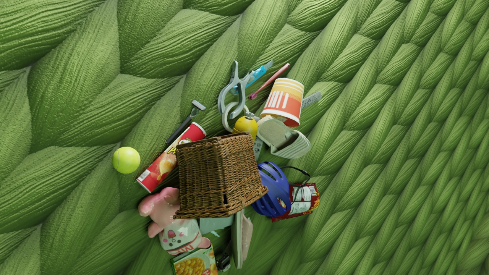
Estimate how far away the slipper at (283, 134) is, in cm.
112.6
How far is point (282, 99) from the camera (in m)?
1.036
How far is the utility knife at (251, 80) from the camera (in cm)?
106.5
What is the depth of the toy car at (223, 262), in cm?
110.1
